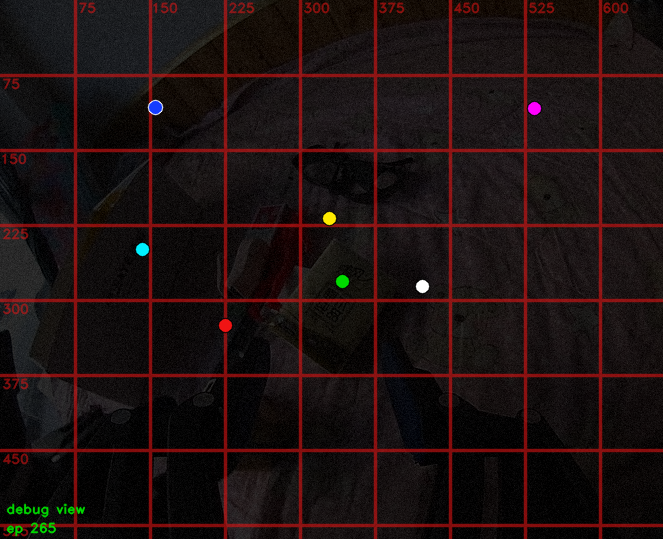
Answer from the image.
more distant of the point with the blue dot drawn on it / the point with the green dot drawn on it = point with the blue dot drawn on it
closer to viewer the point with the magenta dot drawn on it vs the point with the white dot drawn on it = point with the white dot drawn on it
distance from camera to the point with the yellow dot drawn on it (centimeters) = 27.2
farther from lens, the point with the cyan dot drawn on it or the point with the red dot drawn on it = point with the cyan dot drawn on it
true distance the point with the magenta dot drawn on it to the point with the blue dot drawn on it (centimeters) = 90.4
